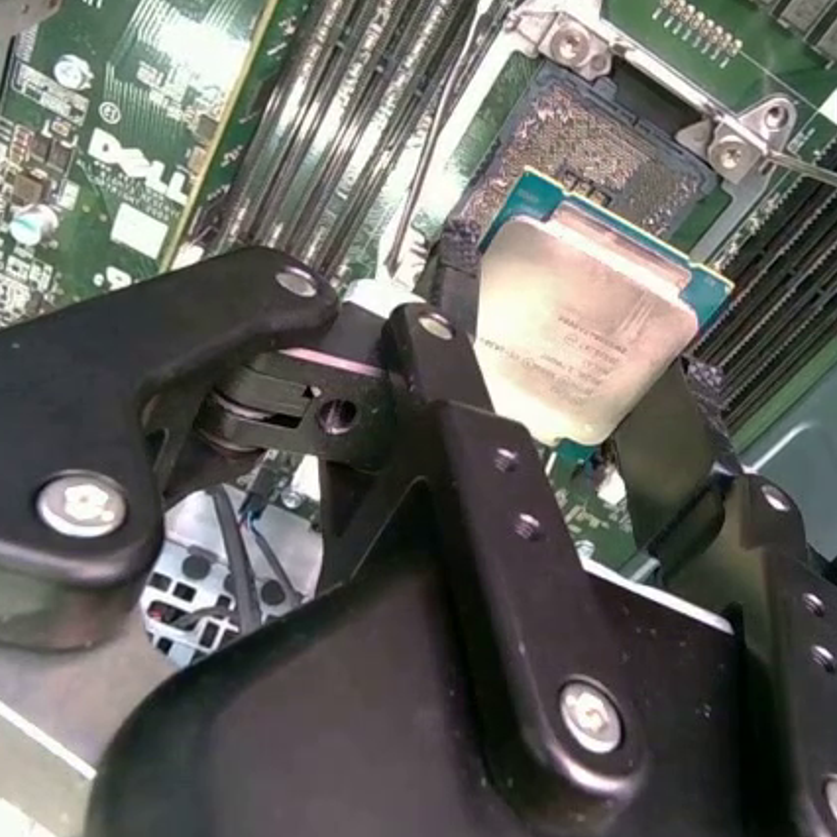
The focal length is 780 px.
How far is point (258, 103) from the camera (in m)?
0.18
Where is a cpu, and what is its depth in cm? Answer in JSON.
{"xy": [590, 311], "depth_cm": 14.5}
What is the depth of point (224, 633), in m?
0.29
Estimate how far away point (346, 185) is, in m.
0.20
